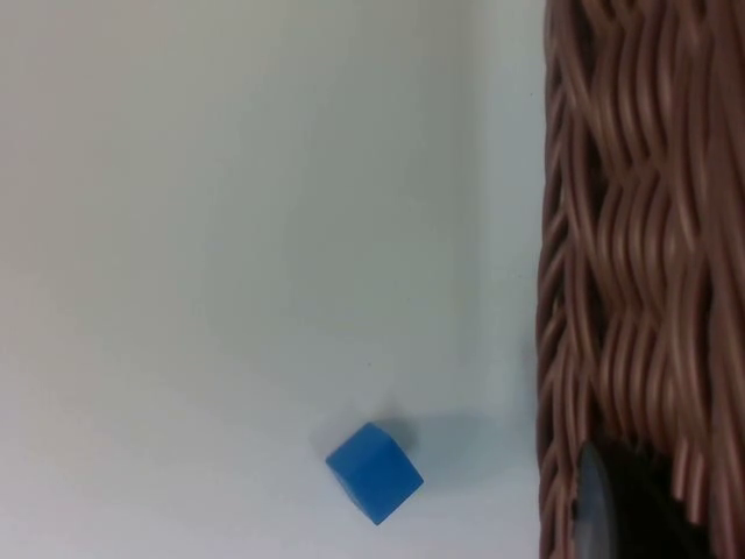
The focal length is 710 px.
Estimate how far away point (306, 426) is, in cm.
33.9
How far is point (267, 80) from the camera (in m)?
0.322
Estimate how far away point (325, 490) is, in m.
0.345
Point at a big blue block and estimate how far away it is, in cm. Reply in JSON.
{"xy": [374, 471], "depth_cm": 32.7}
